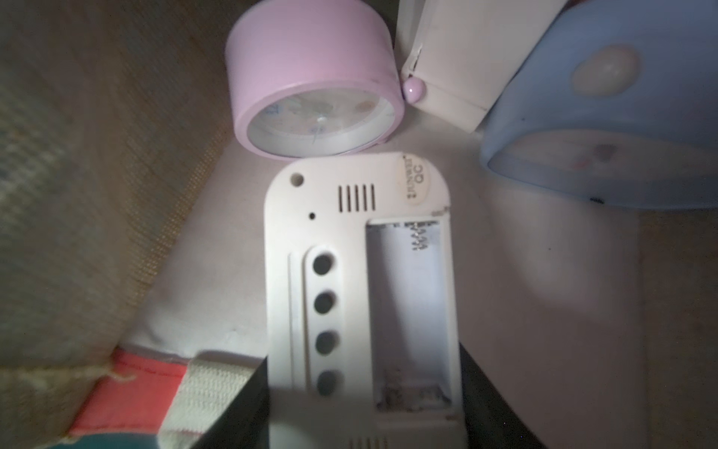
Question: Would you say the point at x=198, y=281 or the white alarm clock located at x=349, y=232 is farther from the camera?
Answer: the point at x=198, y=281

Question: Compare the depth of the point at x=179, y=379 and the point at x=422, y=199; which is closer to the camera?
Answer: the point at x=422, y=199

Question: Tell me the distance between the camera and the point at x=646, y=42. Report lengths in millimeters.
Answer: about 76 millimeters

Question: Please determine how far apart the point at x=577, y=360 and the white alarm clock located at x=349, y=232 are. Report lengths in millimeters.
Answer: about 160 millimeters

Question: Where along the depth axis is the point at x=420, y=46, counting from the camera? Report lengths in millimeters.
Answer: about 117 millimeters

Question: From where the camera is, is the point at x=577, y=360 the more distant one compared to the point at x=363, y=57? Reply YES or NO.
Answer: YES

